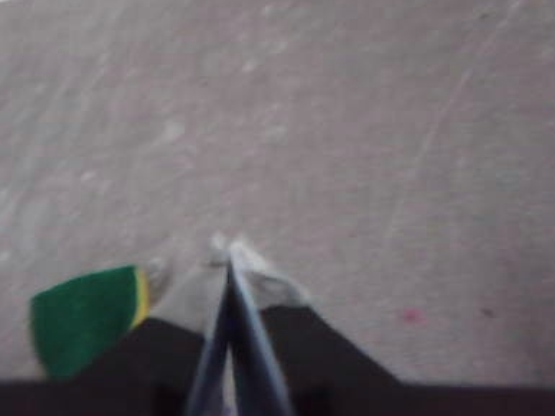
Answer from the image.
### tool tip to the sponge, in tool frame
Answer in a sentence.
For the jaws to reach the sponge, they need to travel 81 millimetres to the left, 152 millimetres down and 183 millimetres forward.

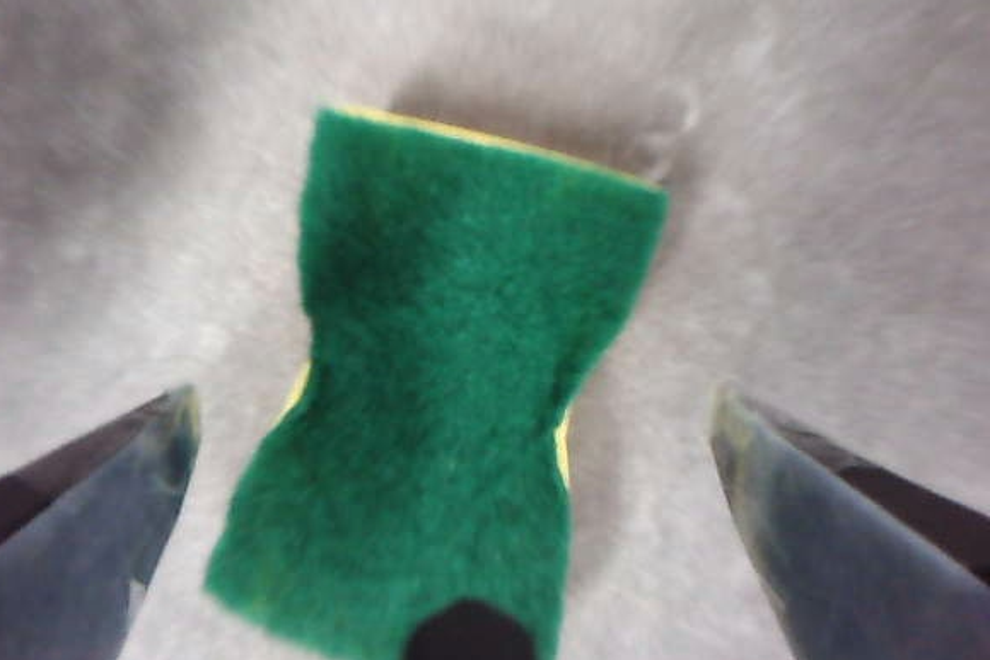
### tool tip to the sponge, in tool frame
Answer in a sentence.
For the jaws to reach the sponge, they need to travel 3 millimetres to the right, 24 millimetres up and 8 millimetres forward.

